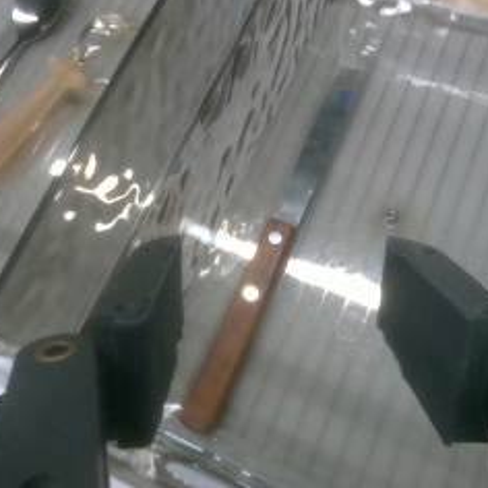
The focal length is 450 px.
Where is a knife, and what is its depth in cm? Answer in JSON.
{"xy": [222, 364], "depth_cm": 20.0}
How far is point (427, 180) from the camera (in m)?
0.215
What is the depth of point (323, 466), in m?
0.185
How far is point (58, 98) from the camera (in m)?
0.252
